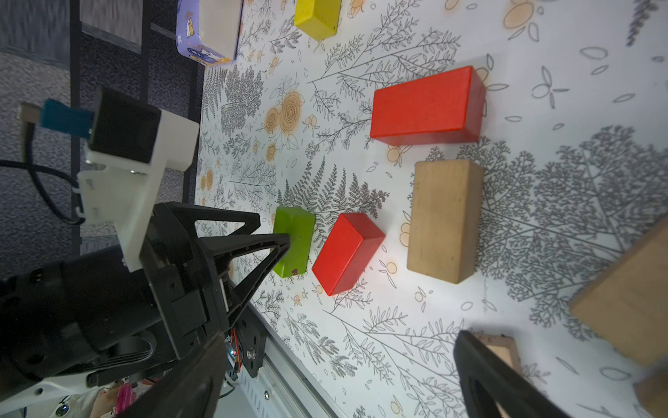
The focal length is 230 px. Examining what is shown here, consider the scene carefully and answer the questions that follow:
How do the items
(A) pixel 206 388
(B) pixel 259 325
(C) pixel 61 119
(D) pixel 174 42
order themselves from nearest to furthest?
(A) pixel 206 388 < (C) pixel 61 119 < (B) pixel 259 325 < (D) pixel 174 42

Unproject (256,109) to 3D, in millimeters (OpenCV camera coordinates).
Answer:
(-114, -132, 330)

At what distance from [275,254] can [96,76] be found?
501 mm

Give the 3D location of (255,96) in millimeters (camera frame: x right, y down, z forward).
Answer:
(-115, -150, 330)

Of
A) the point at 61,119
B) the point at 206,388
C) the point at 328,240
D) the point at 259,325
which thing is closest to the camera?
the point at 206,388

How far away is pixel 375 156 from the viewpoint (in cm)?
18.8

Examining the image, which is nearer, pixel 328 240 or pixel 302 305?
pixel 328 240

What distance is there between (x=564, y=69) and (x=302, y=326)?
269 mm

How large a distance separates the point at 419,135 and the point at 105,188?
17.6 centimetres

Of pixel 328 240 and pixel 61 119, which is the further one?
pixel 328 240

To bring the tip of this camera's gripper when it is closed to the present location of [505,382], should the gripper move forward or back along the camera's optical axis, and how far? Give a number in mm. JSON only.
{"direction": "back", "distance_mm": 27}

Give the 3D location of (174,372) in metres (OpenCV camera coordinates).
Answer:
(-0.050, 0.046, 0.071)

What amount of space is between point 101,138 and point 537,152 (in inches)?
8.53

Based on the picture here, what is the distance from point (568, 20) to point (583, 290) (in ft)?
0.391

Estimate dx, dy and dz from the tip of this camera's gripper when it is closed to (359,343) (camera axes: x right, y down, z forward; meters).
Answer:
(0.018, 0.053, 0.101)

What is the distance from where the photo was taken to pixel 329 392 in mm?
218

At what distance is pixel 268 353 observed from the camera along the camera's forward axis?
0.294 meters

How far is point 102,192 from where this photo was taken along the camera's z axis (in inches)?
4.92

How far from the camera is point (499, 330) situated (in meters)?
0.128

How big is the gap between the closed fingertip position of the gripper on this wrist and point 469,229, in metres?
0.083

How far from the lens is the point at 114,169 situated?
12.4cm

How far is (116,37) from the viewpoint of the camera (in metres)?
0.416

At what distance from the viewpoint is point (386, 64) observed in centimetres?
18.3

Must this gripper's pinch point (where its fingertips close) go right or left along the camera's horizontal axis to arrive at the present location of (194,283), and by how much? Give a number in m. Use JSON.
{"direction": "left", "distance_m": 0.087}

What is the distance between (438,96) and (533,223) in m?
0.078

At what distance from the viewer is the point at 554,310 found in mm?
113
